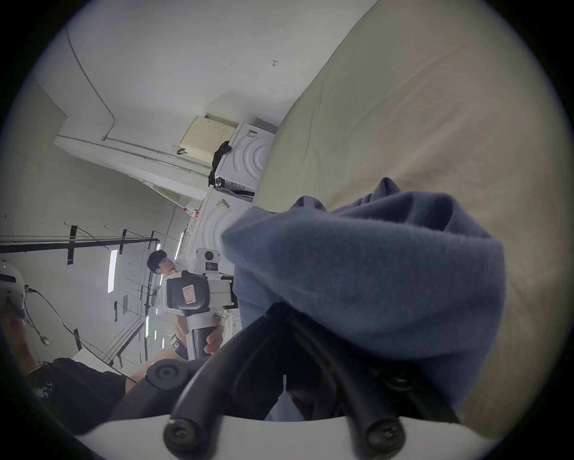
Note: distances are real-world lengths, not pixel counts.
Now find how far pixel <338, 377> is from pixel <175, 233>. I'd say 655 cm.
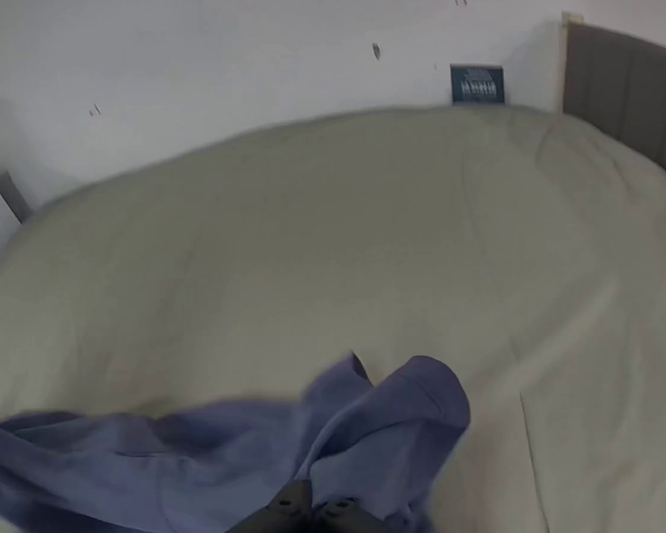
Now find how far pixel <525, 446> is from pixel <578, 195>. I'd say 44 cm.
